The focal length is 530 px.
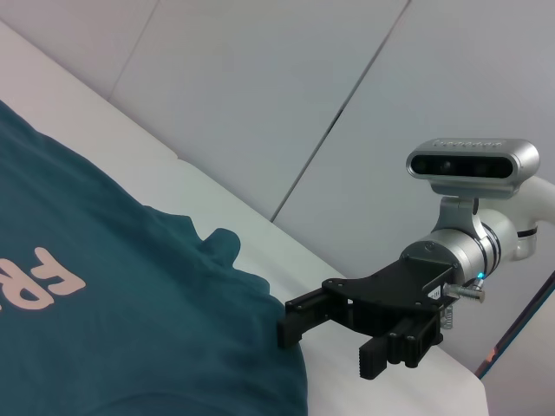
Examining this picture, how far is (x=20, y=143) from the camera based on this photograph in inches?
20.96

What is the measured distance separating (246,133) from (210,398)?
58.5 cm

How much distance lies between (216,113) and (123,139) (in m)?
0.174

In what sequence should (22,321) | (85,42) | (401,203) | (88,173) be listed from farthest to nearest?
(85,42), (401,203), (88,173), (22,321)

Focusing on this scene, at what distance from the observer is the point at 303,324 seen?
0.398 m

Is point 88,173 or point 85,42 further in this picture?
point 85,42

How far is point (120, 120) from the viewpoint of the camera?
0.882 m

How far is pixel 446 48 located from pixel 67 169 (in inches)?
21.38

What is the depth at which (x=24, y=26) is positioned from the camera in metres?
1.000

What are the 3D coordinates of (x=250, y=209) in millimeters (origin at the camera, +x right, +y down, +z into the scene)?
(-35, -5, 857)

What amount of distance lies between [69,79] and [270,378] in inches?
28.30

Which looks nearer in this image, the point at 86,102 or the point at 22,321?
the point at 22,321

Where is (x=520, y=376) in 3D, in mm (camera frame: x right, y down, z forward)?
(368, 243, 788)

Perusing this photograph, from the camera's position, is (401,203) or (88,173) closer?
(88,173)

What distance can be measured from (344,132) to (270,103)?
0.436 ft

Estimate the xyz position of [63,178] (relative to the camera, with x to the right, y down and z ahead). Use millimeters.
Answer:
(-203, -33, 521)

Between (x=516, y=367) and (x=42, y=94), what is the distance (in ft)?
2.589

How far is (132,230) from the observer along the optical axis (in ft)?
1.642

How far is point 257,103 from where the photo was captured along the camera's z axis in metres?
0.867

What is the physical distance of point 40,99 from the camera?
2.381 feet

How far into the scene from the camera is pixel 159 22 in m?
0.909

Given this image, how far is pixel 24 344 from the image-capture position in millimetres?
303

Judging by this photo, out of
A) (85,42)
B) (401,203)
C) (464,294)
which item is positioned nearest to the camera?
(464,294)
